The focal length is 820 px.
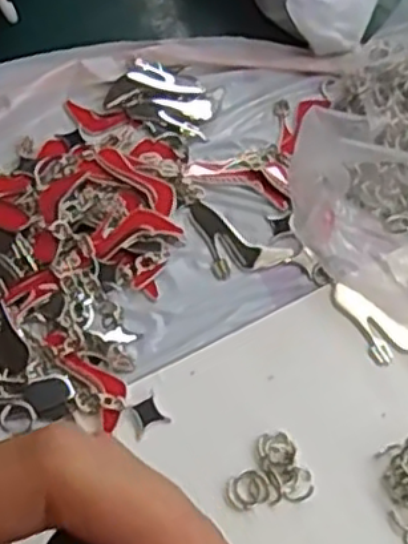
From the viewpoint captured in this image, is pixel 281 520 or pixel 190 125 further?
pixel 190 125

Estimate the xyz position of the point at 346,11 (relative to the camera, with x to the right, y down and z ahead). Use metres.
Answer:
(0.067, -0.123, 0.381)

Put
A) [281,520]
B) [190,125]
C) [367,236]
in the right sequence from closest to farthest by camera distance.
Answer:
[281,520] → [367,236] → [190,125]

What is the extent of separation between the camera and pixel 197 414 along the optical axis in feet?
1.04

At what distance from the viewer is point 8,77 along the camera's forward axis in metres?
0.38

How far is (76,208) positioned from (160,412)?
3.76 inches

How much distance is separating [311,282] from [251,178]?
2.16 inches

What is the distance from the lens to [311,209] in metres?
0.33

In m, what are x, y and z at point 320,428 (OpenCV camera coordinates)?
(0.044, 0.059, 0.320)

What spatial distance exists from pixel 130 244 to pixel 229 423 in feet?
0.27

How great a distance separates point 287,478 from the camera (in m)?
0.31

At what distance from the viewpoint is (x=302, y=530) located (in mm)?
303

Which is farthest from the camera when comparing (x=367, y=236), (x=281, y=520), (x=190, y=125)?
(x=190, y=125)

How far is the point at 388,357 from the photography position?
33.4 cm

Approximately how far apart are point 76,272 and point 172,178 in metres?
0.06

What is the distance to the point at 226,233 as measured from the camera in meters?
0.36

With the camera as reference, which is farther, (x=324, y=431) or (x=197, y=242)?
(x=197, y=242)

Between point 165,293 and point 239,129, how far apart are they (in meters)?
0.09

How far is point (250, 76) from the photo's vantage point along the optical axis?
0.39 m

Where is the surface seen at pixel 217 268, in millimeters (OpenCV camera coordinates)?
(6, -2, 348)

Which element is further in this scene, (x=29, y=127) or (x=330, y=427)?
(x=29, y=127)

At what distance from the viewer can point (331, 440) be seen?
1.043ft

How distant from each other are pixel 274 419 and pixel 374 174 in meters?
0.12
